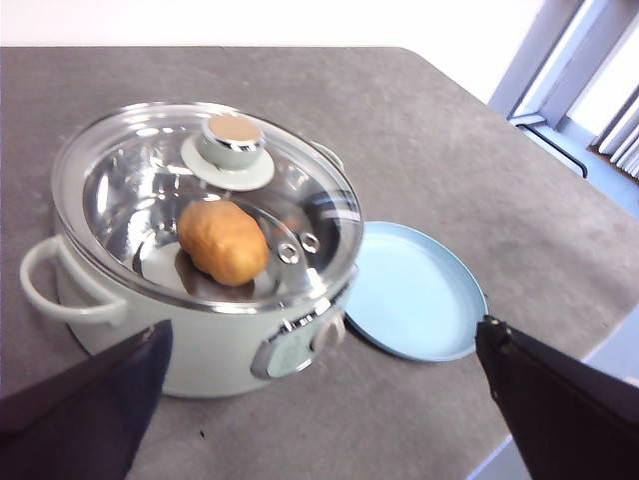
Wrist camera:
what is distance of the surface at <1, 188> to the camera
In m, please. 0.47m from the camera.
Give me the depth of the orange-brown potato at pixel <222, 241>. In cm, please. The orange-brown potato at pixel <222, 241> sits about 38cm away.
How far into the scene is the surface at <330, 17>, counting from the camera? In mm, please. It's about 991mm away.
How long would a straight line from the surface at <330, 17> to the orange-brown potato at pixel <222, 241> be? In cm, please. Roughly 79cm in a straight line.
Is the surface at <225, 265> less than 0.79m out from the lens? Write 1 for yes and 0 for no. 1
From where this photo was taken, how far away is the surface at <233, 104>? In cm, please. Approximately 73cm.
